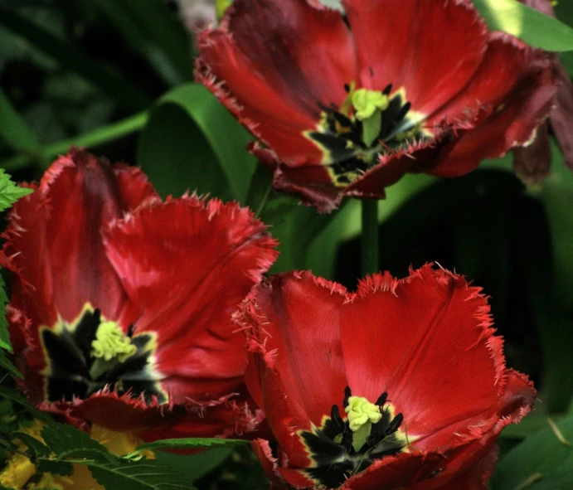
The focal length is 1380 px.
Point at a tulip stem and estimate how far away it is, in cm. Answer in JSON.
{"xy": [370, 237], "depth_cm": 43.9}
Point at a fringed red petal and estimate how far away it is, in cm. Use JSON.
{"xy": [191, 285], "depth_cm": 39.8}
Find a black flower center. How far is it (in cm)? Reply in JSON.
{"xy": [94, 366], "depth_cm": 40.4}
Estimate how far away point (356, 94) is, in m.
0.462
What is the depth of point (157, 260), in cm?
40.2
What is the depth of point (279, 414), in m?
0.348
